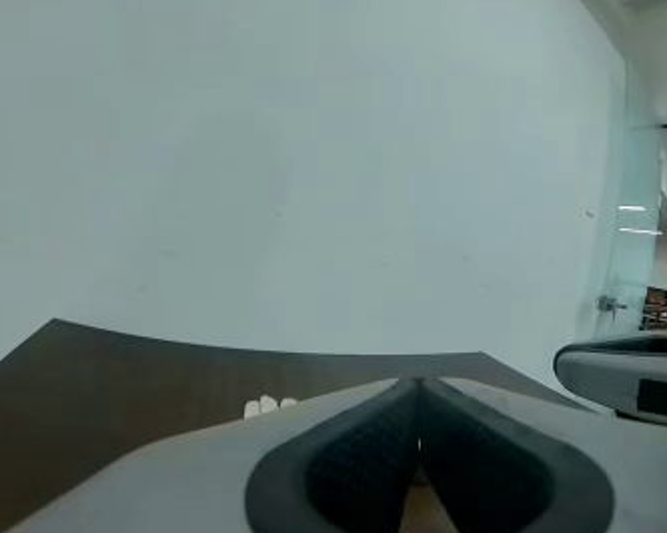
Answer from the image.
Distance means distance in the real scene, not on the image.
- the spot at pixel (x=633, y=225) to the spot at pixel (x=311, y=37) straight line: 213.9cm
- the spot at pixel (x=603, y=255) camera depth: 127.4cm
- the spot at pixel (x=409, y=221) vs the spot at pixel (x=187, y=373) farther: the spot at pixel (x=409, y=221)
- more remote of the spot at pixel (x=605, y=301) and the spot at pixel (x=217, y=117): the spot at pixel (x=605, y=301)
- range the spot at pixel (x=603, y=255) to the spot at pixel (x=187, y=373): 194.0cm
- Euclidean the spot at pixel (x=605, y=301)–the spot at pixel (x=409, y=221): 128.3cm
